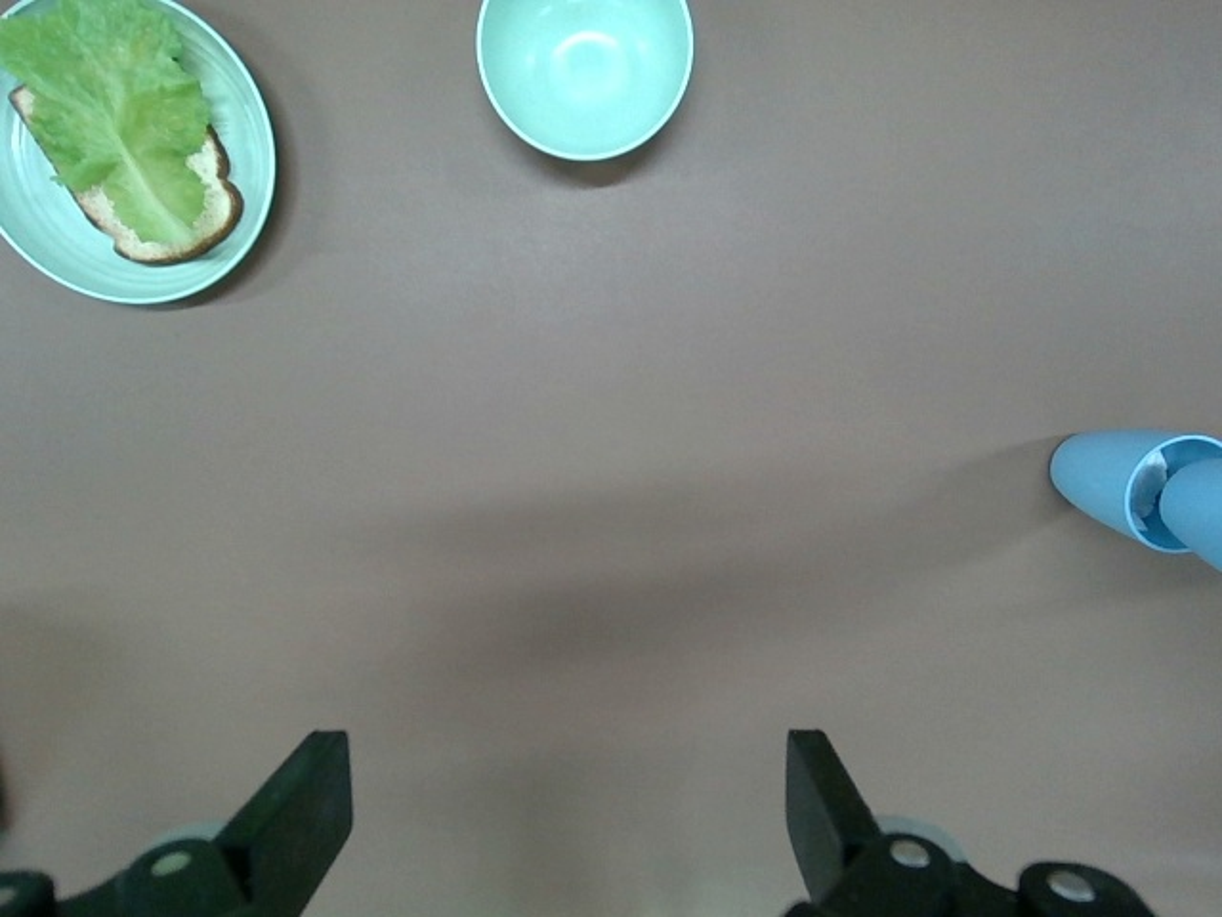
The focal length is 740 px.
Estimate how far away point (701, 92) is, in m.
0.516
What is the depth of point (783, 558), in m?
0.585
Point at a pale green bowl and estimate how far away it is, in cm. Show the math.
Location: (587, 77)
Endpoints: (484, 80), (688, 80)
Span in pixels = 688 − 484 = 204 px
True span ≈ 13.2 cm
Distance from the camera = focal length × true span ÷ span in pixels = 740 × 13.2 ÷ 204 = 47.9 cm
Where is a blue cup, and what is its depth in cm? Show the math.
Location: (1114, 472)
Endpoints: (1115, 530), (1144, 431)
Span in pixels = √((1144 − 1115)² + (530 − 431)²) = 103 px
True span ≈ 7.1 cm
Distance from the camera = focal length × true span ÷ span in pixels = 740 × 7.1 ÷ 103 = 51.0 cm
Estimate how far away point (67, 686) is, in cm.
58.2
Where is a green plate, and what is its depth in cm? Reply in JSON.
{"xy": [44, 224], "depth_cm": 50.3}
